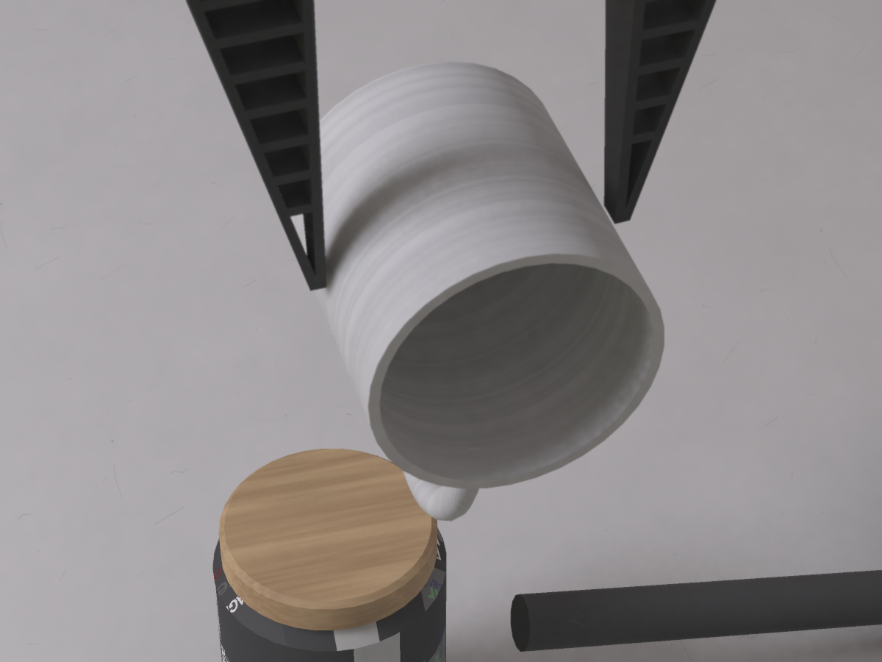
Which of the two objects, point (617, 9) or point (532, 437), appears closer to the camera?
point (617, 9)

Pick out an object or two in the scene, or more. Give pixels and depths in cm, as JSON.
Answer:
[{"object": "mug", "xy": [448, 223], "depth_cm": 55.6}]

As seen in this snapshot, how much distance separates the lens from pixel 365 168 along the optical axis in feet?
1.909

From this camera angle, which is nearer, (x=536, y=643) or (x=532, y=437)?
(x=532, y=437)

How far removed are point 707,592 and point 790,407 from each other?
18.6cm

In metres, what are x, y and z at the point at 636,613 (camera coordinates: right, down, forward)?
(0.074, 0.107, 0.853)

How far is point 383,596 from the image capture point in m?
0.769

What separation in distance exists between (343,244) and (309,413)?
45.4 centimetres

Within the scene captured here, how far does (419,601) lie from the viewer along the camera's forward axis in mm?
787

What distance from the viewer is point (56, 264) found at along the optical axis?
3.619 feet

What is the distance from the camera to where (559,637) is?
2.772ft

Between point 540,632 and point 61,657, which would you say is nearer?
point 540,632

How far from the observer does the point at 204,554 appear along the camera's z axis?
96.2cm

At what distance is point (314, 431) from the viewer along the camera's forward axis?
1018mm

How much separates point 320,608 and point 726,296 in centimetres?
38.5

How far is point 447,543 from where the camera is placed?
3.173ft

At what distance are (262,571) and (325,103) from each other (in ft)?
1.553

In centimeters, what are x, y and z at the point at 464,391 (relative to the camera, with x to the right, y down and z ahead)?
(0.6, 1.7, 61.9)
